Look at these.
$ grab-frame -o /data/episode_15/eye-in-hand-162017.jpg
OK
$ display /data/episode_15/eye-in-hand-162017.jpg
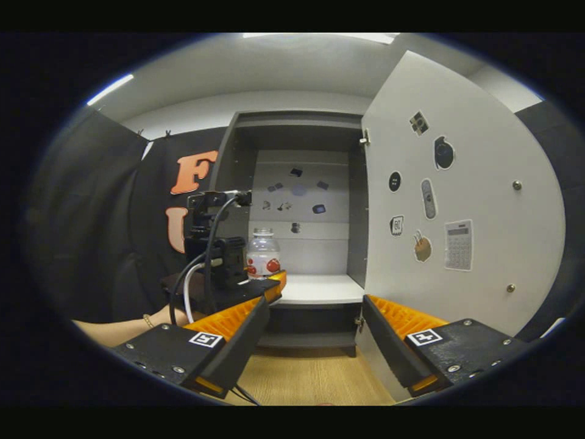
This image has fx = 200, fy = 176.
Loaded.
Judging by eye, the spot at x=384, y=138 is thirty-three centimetres from the camera.
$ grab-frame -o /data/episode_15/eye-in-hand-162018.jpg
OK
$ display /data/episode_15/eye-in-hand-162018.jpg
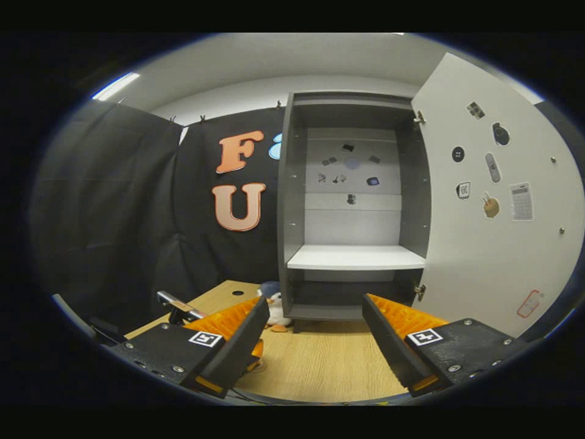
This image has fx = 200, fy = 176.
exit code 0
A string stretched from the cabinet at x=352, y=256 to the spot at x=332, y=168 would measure forty-two centimetres.
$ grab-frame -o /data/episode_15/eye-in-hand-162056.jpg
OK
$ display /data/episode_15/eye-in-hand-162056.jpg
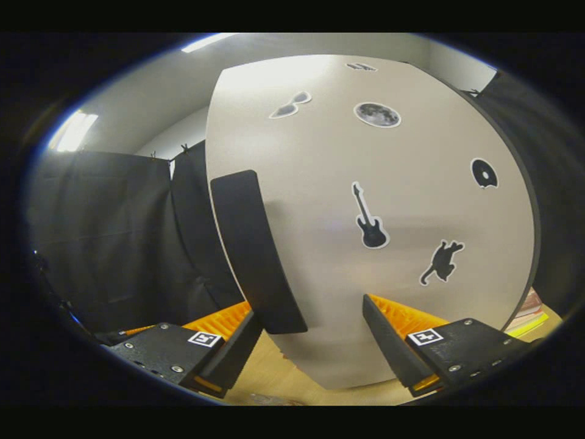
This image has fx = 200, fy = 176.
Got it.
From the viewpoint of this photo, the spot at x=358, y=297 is fourteen centimetres away.
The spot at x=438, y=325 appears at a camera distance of seven centimetres.
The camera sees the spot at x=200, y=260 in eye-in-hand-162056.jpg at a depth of ninety-nine centimetres.
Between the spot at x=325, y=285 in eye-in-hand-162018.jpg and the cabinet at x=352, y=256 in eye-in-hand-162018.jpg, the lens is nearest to the cabinet at x=352, y=256 in eye-in-hand-162018.jpg.
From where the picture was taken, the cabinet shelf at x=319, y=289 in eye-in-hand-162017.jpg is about fifty-three centimetres away.
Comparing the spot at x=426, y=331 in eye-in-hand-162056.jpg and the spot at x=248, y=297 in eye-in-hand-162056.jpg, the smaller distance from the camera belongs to the spot at x=426, y=331 in eye-in-hand-162056.jpg.
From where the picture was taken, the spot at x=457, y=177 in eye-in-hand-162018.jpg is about twenty-six centimetres away.
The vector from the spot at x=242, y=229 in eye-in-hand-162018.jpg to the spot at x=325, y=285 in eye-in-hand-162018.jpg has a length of fifty-six centimetres.
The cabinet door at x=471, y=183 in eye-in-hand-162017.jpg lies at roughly twelve centimetres from the camera.
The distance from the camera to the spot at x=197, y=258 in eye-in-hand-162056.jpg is ninety-nine centimetres.
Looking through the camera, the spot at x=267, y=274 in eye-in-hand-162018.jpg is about one hundred four centimetres away.
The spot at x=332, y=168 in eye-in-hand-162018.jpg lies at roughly seventy-seven centimetres from the camera.
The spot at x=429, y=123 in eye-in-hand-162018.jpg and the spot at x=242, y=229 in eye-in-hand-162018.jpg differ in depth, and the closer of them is the spot at x=429, y=123 in eye-in-hand-162018.jpg.
